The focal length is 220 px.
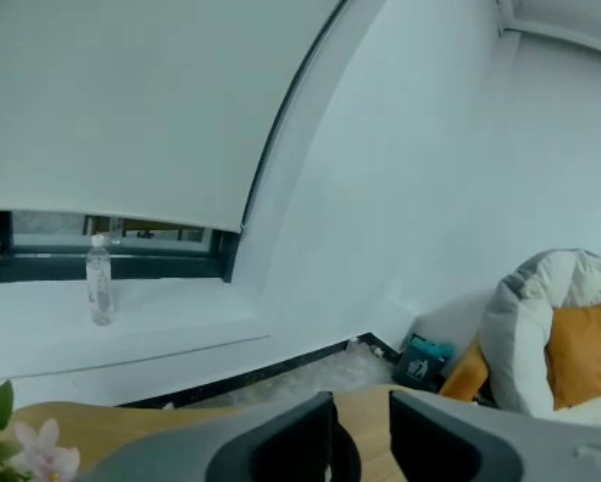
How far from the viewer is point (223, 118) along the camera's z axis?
24.84 inches

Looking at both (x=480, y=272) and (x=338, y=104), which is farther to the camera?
(x=480, y=272)

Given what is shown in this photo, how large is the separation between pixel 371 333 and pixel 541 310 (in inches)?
43.17

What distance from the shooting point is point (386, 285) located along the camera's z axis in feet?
4.097

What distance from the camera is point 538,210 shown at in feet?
2.474

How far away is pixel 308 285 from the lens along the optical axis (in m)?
0.829

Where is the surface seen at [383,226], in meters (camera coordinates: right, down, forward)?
(0.386, -0.076, 0.978)

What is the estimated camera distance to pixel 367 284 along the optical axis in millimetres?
1104

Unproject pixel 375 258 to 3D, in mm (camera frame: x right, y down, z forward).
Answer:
(379, 82, 1047)

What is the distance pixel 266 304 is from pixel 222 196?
1.269 feet

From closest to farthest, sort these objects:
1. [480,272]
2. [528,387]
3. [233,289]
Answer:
[528,387] < [233,289] < [480,272]

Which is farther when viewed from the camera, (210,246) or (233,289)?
(210,246)

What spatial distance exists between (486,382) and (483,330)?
195 mm

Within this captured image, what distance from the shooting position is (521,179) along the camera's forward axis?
839mm

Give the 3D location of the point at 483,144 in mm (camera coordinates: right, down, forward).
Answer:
(1084, -661, 1015)

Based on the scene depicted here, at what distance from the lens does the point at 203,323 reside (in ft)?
2.075

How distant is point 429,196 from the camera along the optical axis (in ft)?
3.707

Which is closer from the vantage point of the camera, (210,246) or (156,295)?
(156,295)

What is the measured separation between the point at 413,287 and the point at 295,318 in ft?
2.794

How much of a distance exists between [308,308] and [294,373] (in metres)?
0.375

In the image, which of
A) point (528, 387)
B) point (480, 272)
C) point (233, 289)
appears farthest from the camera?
point (480, 272)

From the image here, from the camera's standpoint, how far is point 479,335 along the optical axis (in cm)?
57.6

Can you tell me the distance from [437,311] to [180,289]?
1349 millimetres
